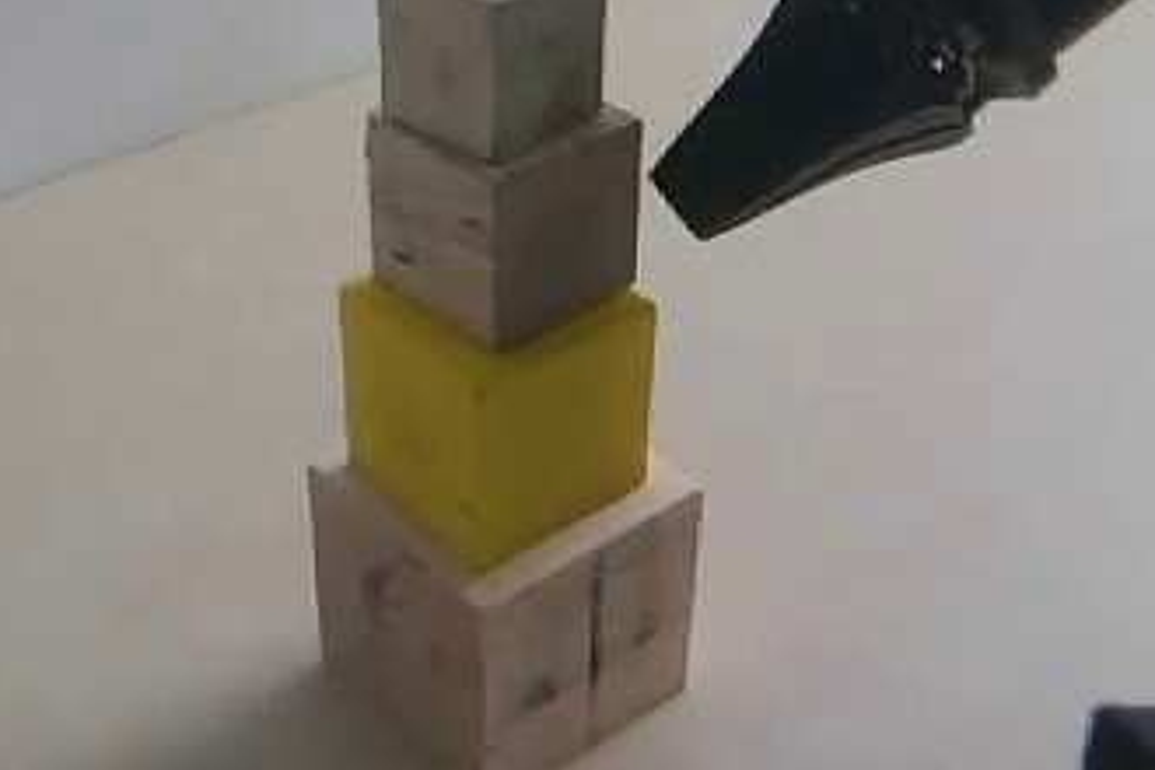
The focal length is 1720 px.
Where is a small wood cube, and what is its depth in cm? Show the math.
Pixel: (488, 15)
Opposite edges: (383, 42), (603, 42)
Span in pixels = 603 − 383 = 220 px
Physical span ≈ 5.2 cm
Depth = focal length × physical span ÷ span in pixels = 1720 × 5.2 ÷ 220 = 40.7 cm
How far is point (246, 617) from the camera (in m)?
0.546
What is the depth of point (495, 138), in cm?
39.6
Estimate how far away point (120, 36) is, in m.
0.773
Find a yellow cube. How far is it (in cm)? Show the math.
Pixel: (495, 453)
Opposite edges: (346, 422), (647, 434)
Span in pixels = √((647 − 346)² + (434 − 422)²) = 301 px
Physical span ≈ 8.1 cm
Depth = focal length × physical span ÷ span in pixels = 1720 × 8.1 ÷ 301 = 46.3 cm
